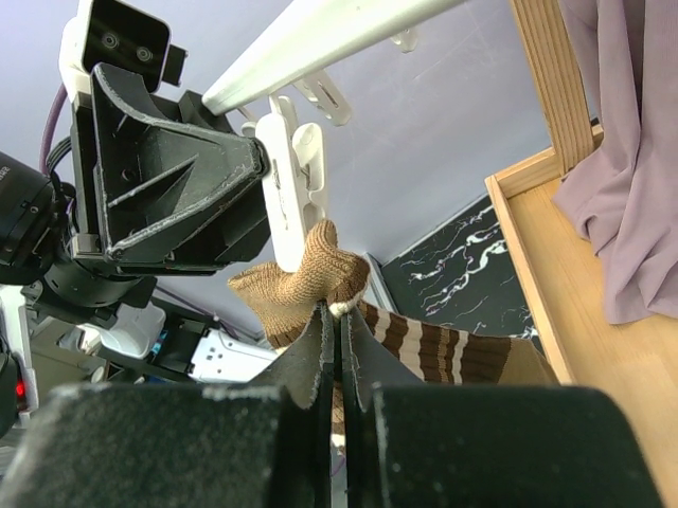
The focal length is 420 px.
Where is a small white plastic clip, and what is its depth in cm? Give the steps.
Pixel: (295, 184)
Endpoints: (285, 97), (303, 252)
Size in pixels = √((303 - 285)² + (252 - 97)²) = 156 px
True size ≈ 5.3 cm
Depth = focal length × true size / size in pixels = 420 × 5.3 / 156 = 14.3 cm
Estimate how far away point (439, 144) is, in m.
0.646
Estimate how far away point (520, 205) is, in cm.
61.2
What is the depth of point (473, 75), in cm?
58.3
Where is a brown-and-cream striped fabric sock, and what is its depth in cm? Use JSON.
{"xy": [441, 355], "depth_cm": 18.9}
